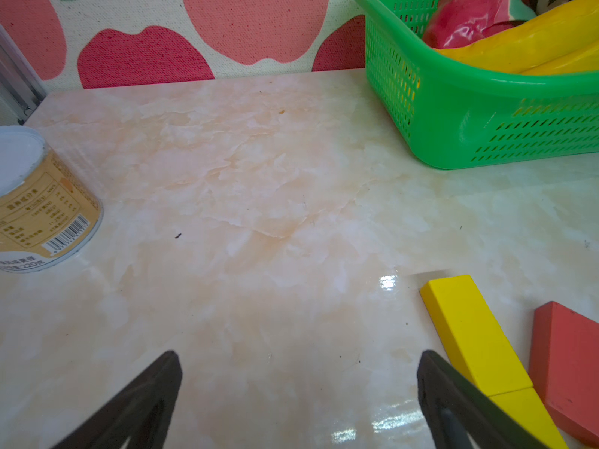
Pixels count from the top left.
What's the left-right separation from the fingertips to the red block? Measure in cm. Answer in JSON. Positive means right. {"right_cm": 15.2}
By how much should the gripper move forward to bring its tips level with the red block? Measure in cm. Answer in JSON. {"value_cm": 3.3}
